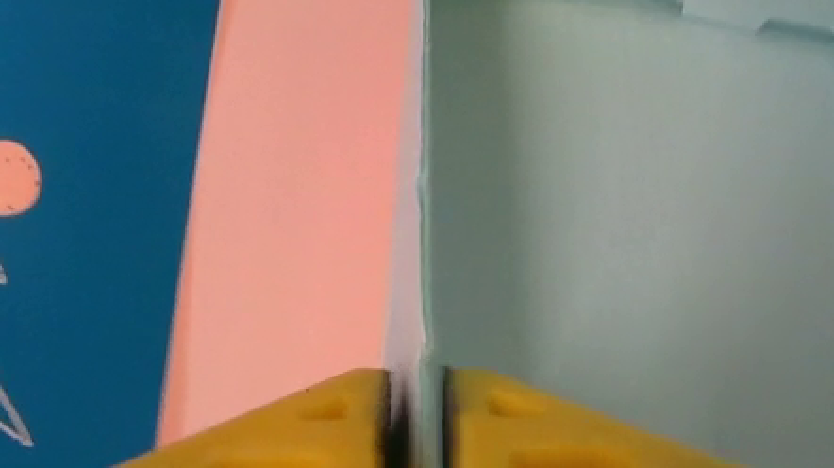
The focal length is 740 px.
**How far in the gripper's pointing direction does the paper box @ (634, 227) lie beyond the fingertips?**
6.7 centimeters

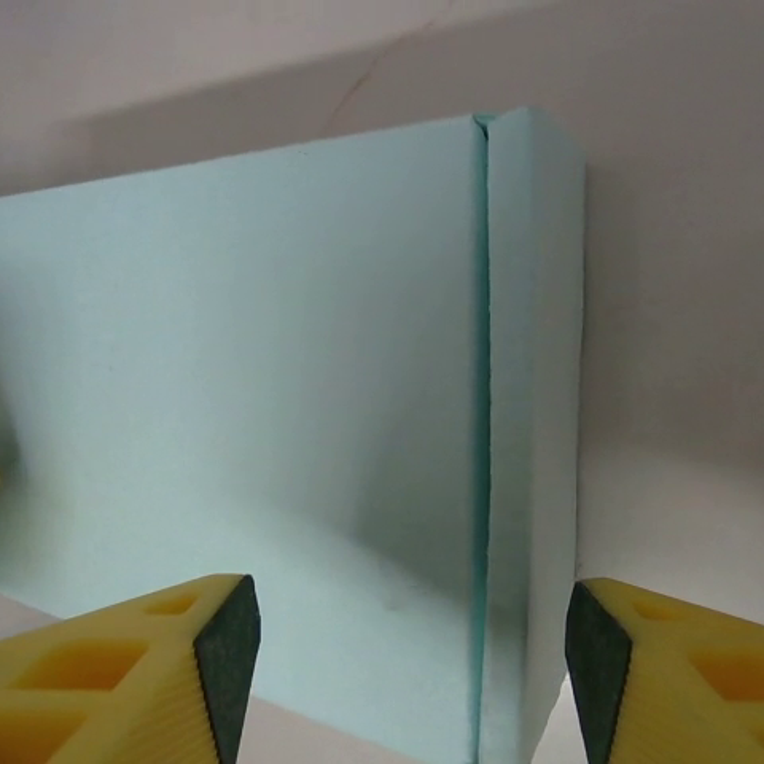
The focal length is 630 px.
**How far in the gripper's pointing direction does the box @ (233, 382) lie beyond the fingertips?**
3.5 centimeters

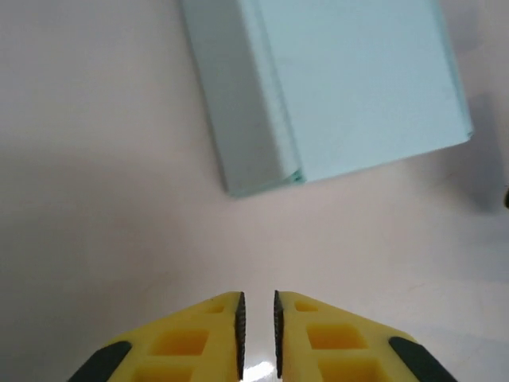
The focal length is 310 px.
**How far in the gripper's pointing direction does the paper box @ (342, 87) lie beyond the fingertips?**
6.1 centimeters

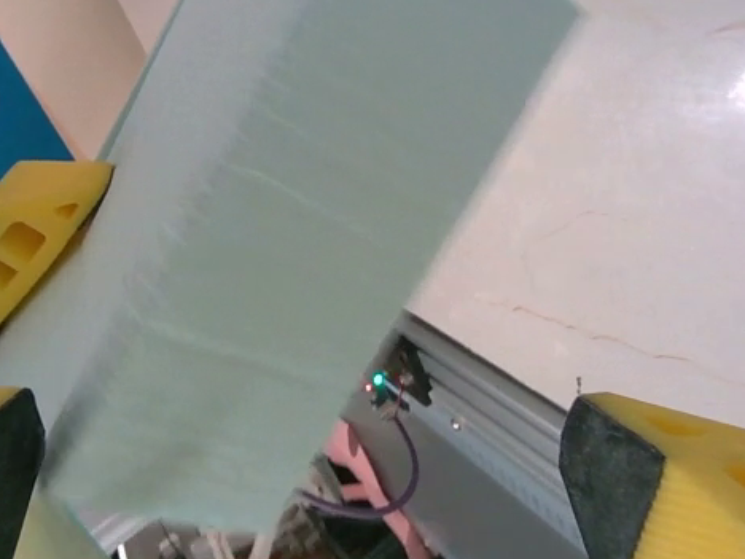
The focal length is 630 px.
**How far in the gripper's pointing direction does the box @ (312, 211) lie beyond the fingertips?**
0.8 centimeters

